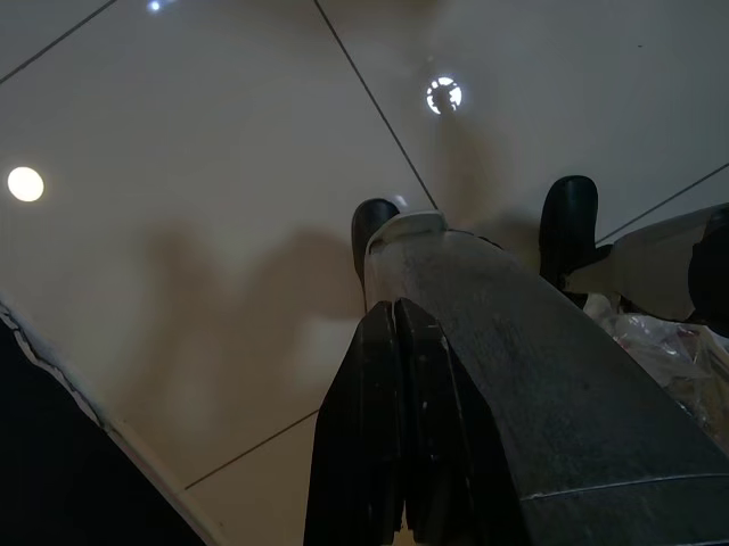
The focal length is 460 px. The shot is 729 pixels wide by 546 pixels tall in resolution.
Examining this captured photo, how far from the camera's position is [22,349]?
57.5 centimetres

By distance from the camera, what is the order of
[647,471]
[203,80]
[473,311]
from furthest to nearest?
[203,80]
[473,311]
[647,471]

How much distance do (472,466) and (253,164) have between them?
0.543m

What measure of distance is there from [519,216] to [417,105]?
0.649 ft

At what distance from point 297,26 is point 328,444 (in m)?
0.561

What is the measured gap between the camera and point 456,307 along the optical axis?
149 millimetres

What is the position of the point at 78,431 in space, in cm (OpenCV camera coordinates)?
(-38.4, 21.2, 60.3)

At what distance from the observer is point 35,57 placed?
0.522 meters

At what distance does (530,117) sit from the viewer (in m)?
0.573

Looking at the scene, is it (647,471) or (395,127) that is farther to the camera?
(395,127)

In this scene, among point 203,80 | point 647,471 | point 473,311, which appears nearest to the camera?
point 647,471

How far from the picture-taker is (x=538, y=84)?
1.852ft

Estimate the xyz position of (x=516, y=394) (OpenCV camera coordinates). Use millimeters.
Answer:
(36, 29, 109)

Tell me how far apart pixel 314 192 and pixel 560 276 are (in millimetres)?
338

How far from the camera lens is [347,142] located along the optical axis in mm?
566

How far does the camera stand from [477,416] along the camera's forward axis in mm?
73

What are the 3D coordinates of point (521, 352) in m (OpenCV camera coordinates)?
(0.042, 0.021, 0.121)

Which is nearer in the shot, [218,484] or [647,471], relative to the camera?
[647,471]

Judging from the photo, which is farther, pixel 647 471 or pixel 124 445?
pixel 124 445

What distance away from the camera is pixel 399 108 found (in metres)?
0.563

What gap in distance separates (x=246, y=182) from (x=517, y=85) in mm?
358

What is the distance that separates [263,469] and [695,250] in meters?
0.593

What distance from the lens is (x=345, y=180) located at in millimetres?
576
